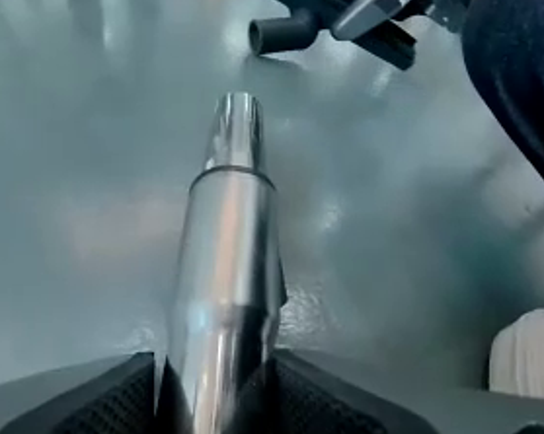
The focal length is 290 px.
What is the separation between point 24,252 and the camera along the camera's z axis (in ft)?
0.380

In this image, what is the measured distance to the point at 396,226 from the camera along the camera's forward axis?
0.189 meters

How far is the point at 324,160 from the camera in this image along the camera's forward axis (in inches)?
8.33

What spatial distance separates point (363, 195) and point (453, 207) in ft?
0.268

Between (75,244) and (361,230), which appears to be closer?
(75,244)

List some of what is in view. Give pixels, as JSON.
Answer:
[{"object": "wand", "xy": [227, 218]}]

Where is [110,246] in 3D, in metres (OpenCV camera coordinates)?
(-0.080, 0.015, 0.132)

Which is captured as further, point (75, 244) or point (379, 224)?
point (379, 224)

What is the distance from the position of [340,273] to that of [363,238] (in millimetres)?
31

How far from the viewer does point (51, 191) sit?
14.0 centimetres

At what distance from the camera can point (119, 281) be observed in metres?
0.124

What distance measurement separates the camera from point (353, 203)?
19.2 centimetres

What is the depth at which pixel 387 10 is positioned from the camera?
0.248m

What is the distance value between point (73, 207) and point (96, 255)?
0.119 ft

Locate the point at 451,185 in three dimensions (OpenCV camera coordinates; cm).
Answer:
(14.9, -2.5, 23.4)

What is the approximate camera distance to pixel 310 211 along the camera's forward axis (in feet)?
0.591

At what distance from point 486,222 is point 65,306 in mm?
289
